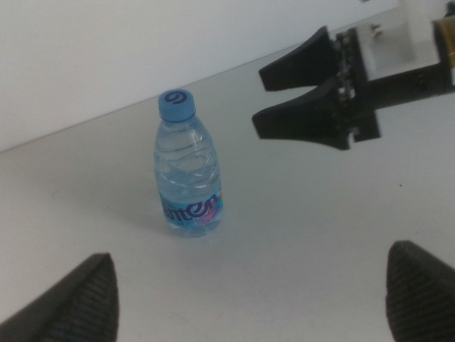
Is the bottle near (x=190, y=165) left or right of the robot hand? left
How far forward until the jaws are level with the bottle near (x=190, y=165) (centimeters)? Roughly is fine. 28
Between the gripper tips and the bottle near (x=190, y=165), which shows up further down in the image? the gripper tips
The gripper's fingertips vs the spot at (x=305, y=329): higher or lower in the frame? higher
